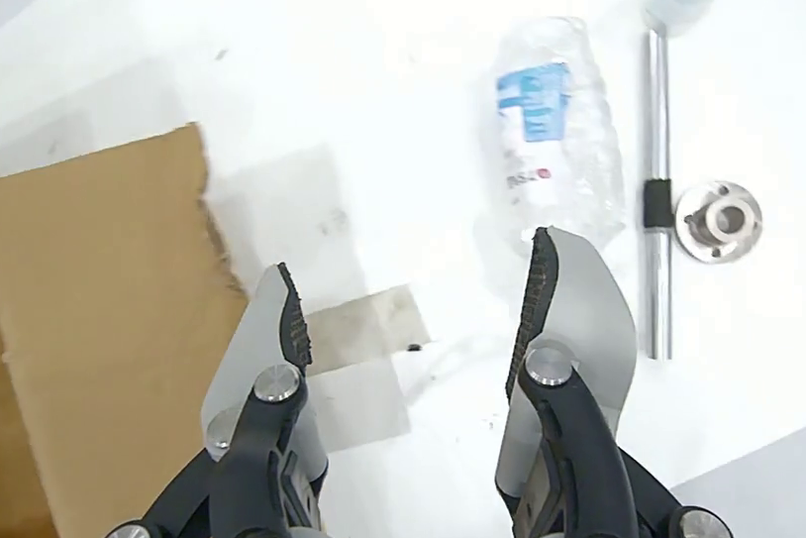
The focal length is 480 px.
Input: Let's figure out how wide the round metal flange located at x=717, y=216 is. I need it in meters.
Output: roughly 0.054 m
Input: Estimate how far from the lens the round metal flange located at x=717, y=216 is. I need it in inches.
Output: roughly 12.4 in
